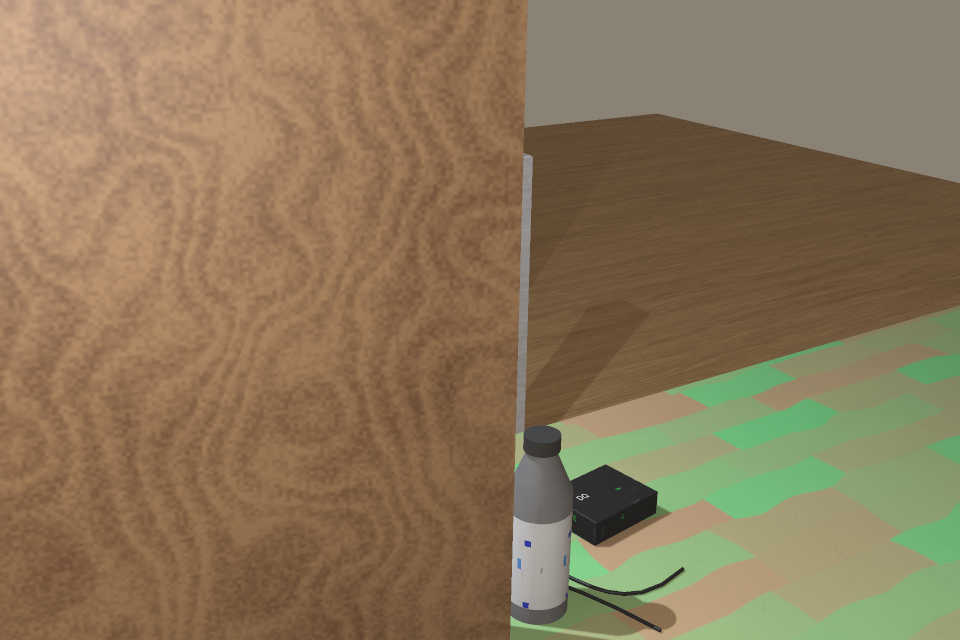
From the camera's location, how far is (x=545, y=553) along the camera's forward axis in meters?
0.791

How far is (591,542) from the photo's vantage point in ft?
3.030

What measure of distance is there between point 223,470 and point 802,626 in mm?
588

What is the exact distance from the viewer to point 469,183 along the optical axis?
15.74 inches

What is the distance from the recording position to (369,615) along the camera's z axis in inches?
18.06

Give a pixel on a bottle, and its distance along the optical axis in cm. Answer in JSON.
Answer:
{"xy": [541, 530], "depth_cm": 78.3}

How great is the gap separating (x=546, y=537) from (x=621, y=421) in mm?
392

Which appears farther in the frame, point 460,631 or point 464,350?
point 460,631

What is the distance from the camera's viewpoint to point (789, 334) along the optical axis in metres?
3.031

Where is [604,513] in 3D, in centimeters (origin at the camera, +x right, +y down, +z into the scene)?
(11.7, 18.2, 92.7)

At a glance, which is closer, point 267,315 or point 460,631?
point 267,315

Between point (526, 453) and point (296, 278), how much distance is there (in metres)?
0.427

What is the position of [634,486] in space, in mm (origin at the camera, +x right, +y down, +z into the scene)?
(152, 164, 972)

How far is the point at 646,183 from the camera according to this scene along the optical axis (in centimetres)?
482.3

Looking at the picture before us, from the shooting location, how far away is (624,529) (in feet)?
3.102

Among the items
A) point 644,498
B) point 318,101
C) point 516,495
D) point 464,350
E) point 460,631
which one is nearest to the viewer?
point 318,101

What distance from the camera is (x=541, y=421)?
2.476m

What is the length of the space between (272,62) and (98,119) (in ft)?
0.209
